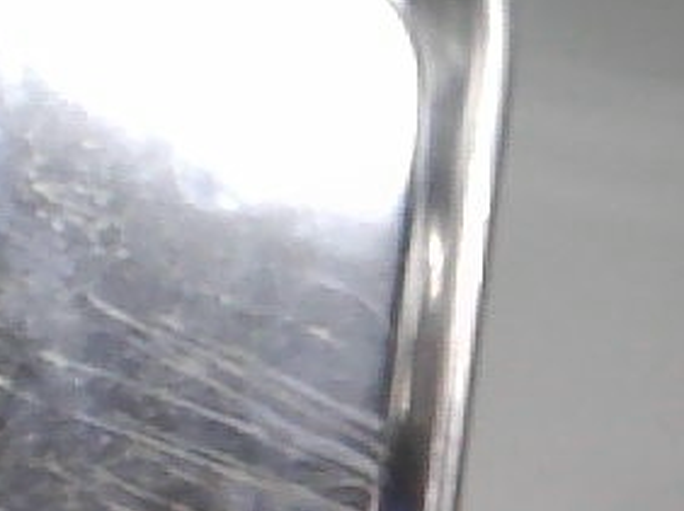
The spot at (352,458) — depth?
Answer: 0.170m, roughly.
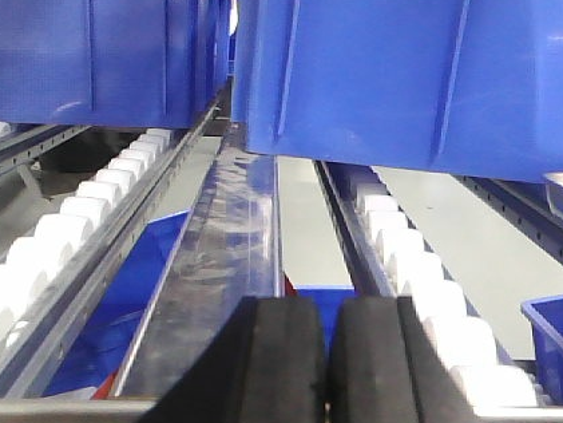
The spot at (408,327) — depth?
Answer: 0.092m, roughly.
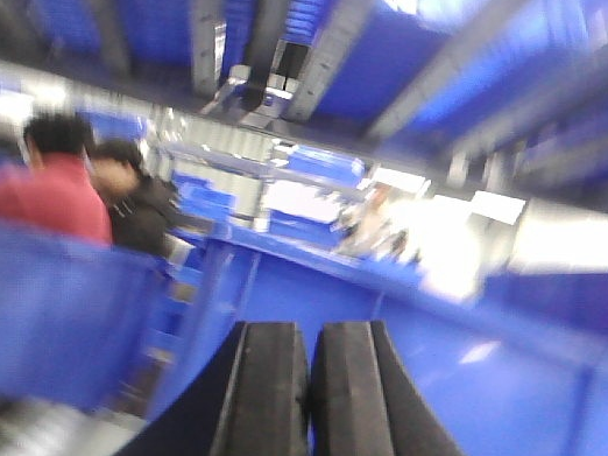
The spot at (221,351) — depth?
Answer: 0.104m, roughly.
